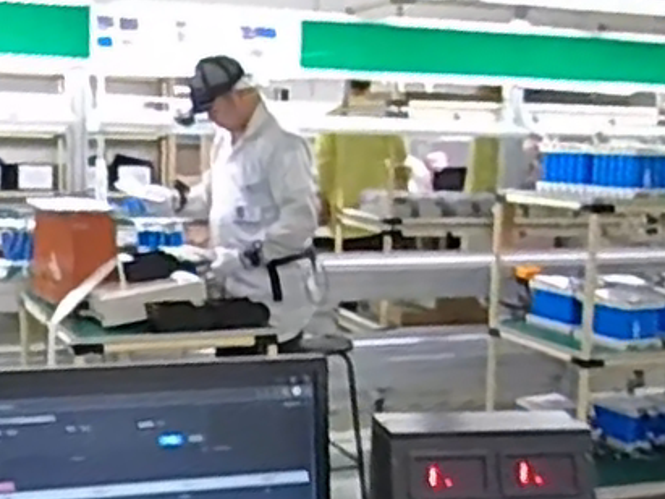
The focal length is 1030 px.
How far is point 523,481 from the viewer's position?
91.1cm

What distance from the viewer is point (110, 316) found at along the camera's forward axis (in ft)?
9.094

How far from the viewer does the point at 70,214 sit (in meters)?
2.821

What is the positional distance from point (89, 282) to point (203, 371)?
6.327 ft

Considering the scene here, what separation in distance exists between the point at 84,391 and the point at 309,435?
218 millimetres

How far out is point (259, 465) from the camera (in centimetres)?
96.3

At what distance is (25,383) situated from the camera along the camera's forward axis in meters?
0.904

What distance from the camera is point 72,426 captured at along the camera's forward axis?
916mm

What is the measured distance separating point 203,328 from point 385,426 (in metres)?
1.990

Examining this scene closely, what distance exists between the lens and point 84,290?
9.249ft

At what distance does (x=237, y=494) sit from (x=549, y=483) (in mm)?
284

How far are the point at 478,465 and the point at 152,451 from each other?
0.966 ft

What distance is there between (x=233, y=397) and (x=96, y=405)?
12.8cm

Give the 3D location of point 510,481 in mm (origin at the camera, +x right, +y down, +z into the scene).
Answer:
(155, 204, 909)

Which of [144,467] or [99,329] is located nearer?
[144,467]

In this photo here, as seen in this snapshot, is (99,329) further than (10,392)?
Yes

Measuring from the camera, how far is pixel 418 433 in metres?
0.891

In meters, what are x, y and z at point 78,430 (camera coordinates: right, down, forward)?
(-0.231, 0.164, 0.916)

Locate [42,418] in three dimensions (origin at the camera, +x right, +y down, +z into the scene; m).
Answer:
(-0.261, 0.153, 0.906)

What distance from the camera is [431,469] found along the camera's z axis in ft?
2.913

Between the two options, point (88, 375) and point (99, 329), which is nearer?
point (88, 375)
